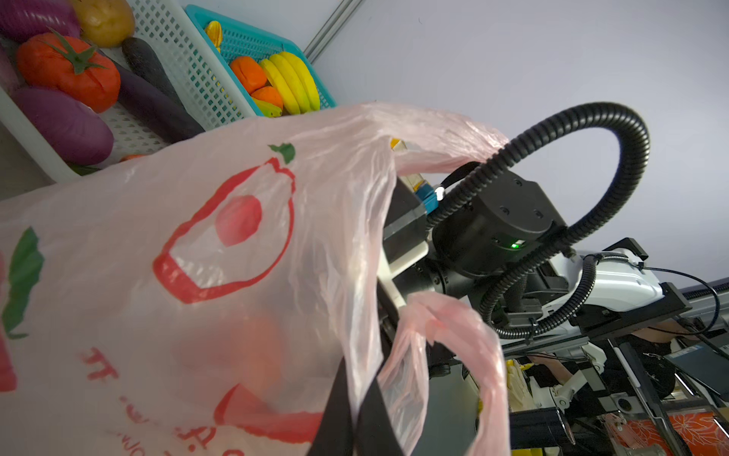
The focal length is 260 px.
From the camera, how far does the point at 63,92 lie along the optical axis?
0.259 meters

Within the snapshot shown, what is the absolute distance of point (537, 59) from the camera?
1.932 feet

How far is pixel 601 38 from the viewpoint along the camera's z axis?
0.538 metres

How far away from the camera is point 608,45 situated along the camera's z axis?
535mm

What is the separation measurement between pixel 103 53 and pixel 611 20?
35.08 inches

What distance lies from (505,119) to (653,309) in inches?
19.12

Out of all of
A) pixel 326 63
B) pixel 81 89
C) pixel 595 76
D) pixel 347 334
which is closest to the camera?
pixel 347 334

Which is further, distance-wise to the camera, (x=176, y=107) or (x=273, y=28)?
(x=273, y=28)

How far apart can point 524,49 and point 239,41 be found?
24.97 inches

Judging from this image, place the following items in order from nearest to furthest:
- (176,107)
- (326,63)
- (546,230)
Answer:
1. (546,230)
2. (176,107)
3. (326,63)

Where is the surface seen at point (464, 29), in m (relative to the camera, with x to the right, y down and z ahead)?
(0.262, -0.447, 0.629)

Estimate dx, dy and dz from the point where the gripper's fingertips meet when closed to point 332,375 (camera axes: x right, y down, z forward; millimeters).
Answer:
(-9, 4, 5)

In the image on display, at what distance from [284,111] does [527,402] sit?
1.126 metres

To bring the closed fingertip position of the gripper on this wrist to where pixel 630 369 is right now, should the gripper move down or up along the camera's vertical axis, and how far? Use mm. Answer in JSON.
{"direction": "down", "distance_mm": 244}

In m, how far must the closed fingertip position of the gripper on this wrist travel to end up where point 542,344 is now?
0.428

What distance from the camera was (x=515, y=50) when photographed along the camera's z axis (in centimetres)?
60.1

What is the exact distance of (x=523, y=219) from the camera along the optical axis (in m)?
0.161

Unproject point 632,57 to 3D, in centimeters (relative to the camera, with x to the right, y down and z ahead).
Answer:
(56.2, -31.8, 52.3)

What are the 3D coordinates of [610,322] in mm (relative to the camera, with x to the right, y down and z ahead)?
(334, 120, 338)

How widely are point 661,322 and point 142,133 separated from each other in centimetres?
69.5

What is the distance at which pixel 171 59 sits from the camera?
1.314 feet

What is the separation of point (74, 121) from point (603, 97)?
34.98 inches

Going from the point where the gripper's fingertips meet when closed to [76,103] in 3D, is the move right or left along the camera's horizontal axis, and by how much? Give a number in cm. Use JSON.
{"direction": "left", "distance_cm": 28.2}

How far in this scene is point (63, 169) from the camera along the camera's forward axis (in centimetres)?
19.8

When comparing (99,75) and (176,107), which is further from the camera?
(176,107)

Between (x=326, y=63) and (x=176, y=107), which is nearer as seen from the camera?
(x=176, y=107)

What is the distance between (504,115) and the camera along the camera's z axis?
0.643m
